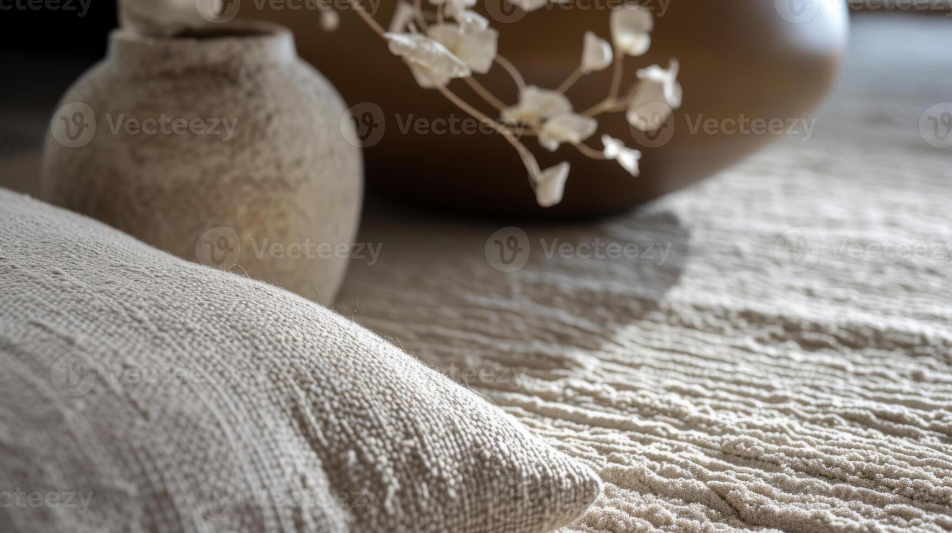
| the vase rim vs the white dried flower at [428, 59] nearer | the white dried flower |
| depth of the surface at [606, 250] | 960 millimetres |
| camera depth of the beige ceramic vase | 733 millimetres |
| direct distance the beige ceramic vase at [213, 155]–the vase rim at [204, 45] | 64 millimetres |
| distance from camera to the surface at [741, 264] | 931 millimetres |
